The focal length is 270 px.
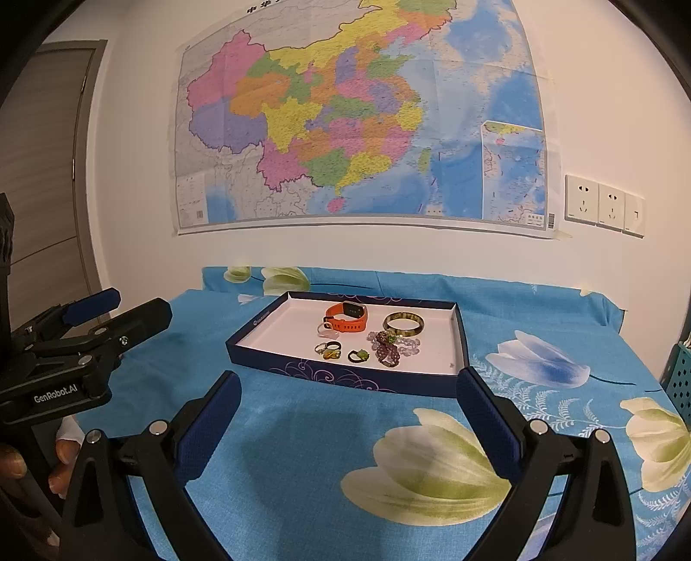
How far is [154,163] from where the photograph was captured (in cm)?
59.6

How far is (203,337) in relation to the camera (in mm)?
386

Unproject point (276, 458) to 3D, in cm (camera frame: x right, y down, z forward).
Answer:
(-6.2, 14.1, 19.6)

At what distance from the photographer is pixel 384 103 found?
0.387 meters

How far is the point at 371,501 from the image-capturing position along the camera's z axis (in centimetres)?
15.7

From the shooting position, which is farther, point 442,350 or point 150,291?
point 150,291

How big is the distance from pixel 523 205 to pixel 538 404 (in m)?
0.351

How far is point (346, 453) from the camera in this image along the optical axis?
203 mm

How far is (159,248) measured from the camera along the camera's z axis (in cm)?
71.2

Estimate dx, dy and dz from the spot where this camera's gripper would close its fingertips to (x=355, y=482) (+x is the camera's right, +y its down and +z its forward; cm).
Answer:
(0.6, 11.0, 4.6)

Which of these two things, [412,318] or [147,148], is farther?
[147,148]

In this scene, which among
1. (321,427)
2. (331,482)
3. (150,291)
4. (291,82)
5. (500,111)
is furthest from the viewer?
(150,291)

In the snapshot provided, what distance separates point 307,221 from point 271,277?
15.1 cm

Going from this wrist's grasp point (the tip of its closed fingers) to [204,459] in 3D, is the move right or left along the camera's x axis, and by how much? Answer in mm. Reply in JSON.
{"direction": "left", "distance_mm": 49}

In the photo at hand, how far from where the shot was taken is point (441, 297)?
472 millimetres

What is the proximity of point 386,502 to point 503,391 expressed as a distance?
0.182 meters

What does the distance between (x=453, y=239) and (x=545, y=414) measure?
1.125ft

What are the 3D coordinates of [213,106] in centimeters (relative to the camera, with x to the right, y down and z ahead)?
(-34.1, -48.8, 47.8)

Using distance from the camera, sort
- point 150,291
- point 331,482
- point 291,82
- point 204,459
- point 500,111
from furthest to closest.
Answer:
point 150,291 → point 291,82 → point 500,111 → point 331,482 → point 204,459

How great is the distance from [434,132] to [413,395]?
42.6cm

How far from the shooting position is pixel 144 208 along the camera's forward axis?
678 mm

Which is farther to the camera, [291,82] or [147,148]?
[147,148]

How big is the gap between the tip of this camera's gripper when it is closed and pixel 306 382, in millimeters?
181

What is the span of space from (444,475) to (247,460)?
0.555 ft

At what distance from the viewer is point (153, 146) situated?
576 millimetres

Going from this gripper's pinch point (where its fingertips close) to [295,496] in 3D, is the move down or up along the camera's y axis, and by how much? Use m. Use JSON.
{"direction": "down", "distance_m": 0.118}

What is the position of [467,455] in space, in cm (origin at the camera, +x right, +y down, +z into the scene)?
(10.4, 13.6, 18.2)
